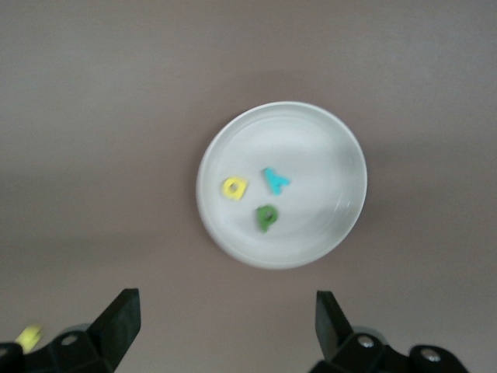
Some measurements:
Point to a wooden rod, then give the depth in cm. I don't see the wooden rod anywhere in the frame.
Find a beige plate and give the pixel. (326,148)
